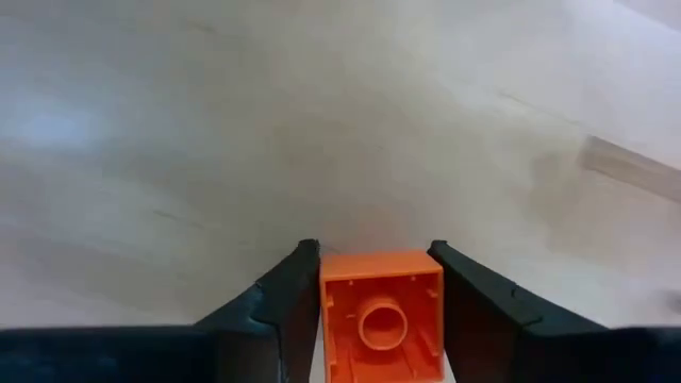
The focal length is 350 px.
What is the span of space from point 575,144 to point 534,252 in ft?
0.14

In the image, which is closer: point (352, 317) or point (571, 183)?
point (352, 317)

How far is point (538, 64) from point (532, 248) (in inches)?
2.55

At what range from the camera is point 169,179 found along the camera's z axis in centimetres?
10.6

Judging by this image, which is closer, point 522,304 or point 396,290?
point 522,304

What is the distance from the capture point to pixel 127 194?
10.5 cm

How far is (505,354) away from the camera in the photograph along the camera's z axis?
0.201 ft

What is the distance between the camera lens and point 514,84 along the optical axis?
11.6 centimetres

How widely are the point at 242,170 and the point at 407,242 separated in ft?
0.20

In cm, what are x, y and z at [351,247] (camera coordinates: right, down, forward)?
(0.3, 1.8, 11.7)

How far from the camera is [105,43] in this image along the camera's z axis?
0.324 feet

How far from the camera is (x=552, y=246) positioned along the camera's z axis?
0.13m

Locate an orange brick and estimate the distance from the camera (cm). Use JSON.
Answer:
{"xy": [380, 315], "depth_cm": 8.9}

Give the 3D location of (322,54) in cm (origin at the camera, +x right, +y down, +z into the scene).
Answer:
(-0.6, -4.4, 10.7)

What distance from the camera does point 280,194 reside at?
11.1cm

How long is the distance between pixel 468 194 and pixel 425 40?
5.3cm

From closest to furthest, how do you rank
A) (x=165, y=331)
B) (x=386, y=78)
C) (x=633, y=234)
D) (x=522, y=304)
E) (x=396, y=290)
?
(x=165, y=331), (x=522, y=304), (x=396, y=290), (x=386, y=78), (x=633, y=234)

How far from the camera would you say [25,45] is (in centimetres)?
9.6
